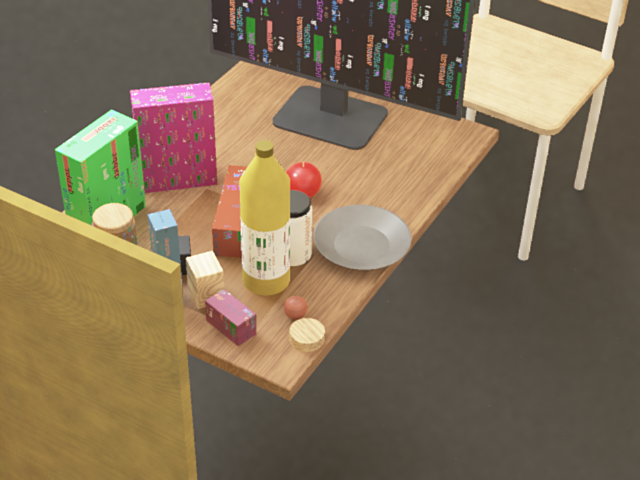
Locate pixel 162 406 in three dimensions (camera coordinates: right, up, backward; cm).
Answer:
(-22.0, -23.3, -165.3)

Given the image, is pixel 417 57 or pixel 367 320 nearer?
pixel 417 57

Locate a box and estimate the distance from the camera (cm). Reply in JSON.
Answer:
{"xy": [176, 136], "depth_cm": 231.1}

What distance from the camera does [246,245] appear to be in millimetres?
2112

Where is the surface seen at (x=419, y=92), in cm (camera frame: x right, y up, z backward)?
(20.6, 30.5, -244.2)

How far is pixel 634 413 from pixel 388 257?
997 millimetres

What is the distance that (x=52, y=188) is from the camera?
3505 mm

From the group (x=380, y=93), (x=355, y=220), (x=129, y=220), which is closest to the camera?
(x=129, y=220)

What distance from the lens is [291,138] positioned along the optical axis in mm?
2535

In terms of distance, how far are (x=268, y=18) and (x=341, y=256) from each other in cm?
57.3

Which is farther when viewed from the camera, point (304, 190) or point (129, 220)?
point (304, 190)

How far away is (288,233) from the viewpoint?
6.928 feet

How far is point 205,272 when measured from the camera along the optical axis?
6.900 ft

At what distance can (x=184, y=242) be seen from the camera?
2.198 metres

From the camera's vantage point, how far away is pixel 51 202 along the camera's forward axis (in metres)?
3.457

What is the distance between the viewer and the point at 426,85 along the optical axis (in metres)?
2.423

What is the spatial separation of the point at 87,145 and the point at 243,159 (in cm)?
41.5

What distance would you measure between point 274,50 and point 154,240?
26.12 inches
